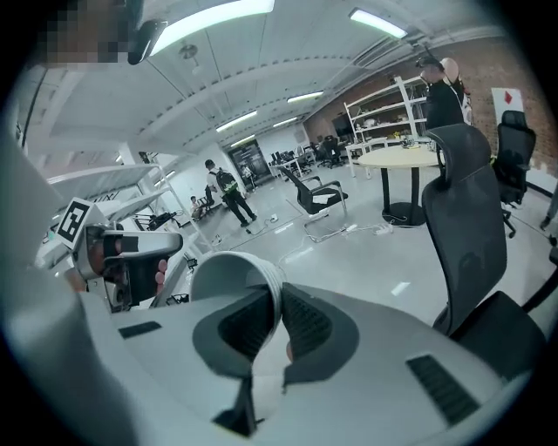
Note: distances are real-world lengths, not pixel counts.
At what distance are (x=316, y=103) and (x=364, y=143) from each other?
4024 millimetres

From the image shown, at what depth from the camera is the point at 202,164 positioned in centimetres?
440.4

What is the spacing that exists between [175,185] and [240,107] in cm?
372.7

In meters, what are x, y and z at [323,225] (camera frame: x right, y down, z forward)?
(0.609, 0.082, 1.780)

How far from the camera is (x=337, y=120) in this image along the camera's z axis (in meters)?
3.838

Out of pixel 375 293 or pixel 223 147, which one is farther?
pixel 223 147

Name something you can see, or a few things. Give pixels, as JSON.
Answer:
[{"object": "cup", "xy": [229, 277]}]

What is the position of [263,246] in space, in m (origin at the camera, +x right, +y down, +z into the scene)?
(-0.233, 0.399, 1.924)

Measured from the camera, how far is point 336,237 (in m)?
1.458

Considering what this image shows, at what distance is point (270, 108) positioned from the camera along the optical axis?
3.685 m

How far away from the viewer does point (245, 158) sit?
5.090m

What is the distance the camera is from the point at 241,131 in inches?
183.60

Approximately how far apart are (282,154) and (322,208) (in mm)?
3795

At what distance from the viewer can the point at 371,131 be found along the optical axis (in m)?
3.021

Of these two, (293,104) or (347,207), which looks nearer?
(347,207)

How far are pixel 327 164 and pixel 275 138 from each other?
2.420 m

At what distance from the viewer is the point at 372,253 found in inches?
41.93
